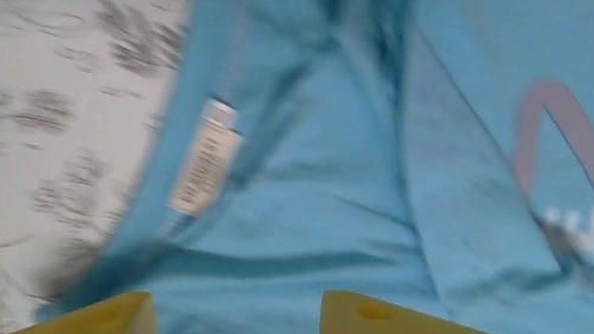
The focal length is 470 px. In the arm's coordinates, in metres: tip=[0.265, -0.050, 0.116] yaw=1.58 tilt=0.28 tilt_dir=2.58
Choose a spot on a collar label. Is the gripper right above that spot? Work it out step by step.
Collar label: pixel (202, 157)
Where the gripper would land: (198, 168)
Error right in the image ≈ 0.002 m
Error up in the image ≈ 0.004 m
Image right, in the arm's axes = (cos(yaw), sin(yaw)) = (cos(1.58), sin(1.58)) = (-0.009, 1.000)
Image up, in the arm's axes = (-sin(yaw), cos(yaw)) = (-1.000, -0.009)
Move = error right × image right + error up × image up = 0.002 × (-0.009, 1.000) + 0.004 × (-1.000, -0.009) = (-0.004, 0.002) m
Goal = tip + move = (0.265, -0.050) + (-0.004, 0.002) = (0.261, -0.048) m
Distance to move = √((-0.004)² + 0.002²) = 0.004 m
Lined up (within 0.02 m)? 0.004 < 0.02, so yes
